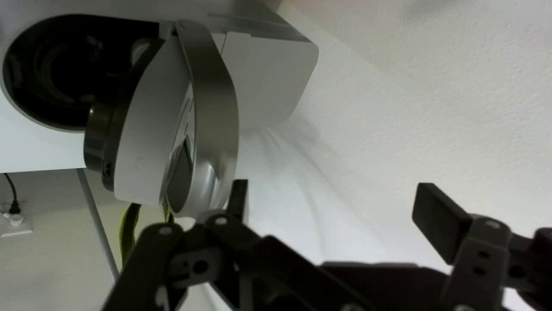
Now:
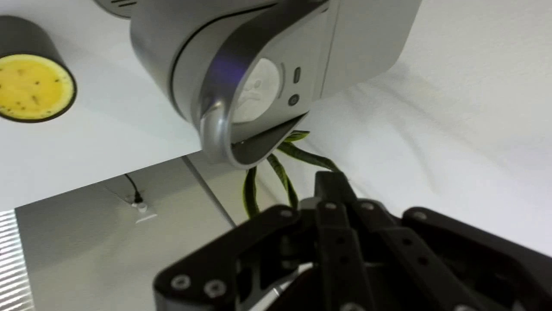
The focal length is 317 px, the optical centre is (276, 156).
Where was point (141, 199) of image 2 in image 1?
[18, 211]
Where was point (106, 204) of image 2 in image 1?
out of view
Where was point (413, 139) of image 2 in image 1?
[314, 200]
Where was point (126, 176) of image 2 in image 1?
[8, 180]
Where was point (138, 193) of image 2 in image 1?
[17, 203]
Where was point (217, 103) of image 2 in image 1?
moved
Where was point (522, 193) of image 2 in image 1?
hidden
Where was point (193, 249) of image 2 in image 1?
[64, 278]
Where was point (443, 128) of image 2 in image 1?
[339, 194]
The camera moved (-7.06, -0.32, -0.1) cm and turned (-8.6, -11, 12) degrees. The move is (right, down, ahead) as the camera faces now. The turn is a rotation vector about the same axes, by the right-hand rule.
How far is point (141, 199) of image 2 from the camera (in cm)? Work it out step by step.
Same point in image 1: (18, 211)
Lens distortion: small
Without the rotation = (18, 211) rotated by (8.6, 11, -12) degrees = (120, 199)
Disparity in x = 120 - 141 = -21 px
Pixels from centre = 120 - 276 = -156 px
Depth = (focal length * move right - pixels from centre * move ahead) / disparity = (317 * (-7.06) - (-156) * (-0.1)) / (-21) = (-2238.02 - 15.6) / (-21) = -2253.62 / (-21) = 107.3 cm
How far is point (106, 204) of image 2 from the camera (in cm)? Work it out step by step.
Same point in image 1: out of view, so can't triangulate
Estimated depth ≈ 102.8 cm
